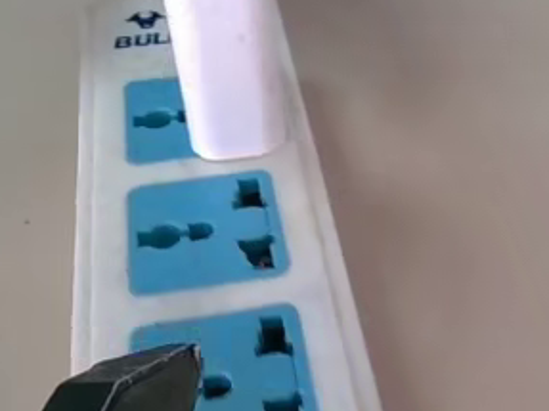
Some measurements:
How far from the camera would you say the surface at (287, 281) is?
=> I'd estimate 6.4 in.
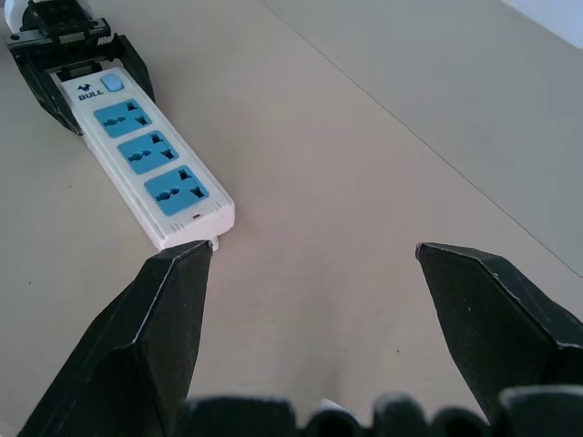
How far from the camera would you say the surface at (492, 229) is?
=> I'd estimate 12.7 in.
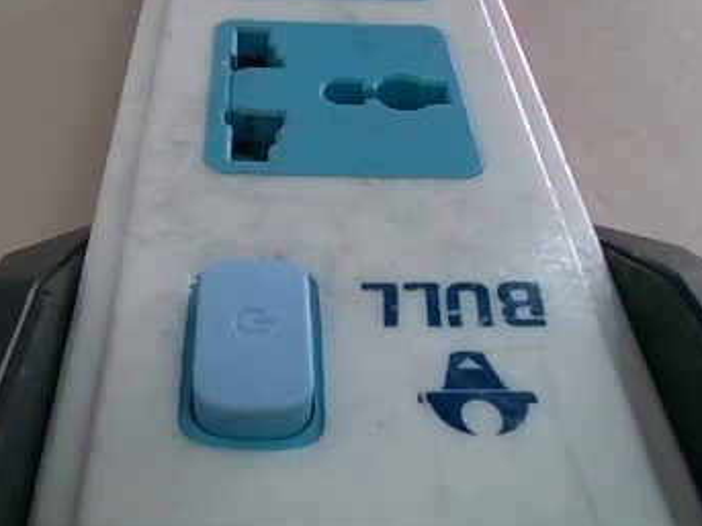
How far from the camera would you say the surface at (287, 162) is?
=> I'd estimate 3.8 in.
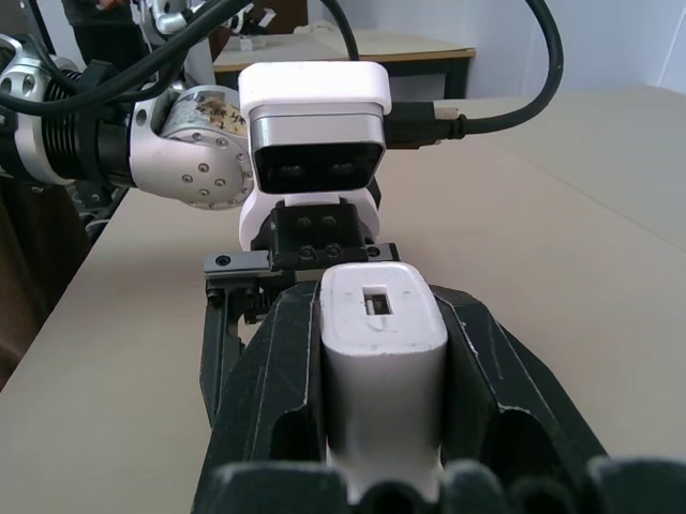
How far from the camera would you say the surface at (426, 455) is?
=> I'd estimate 3.1 in.
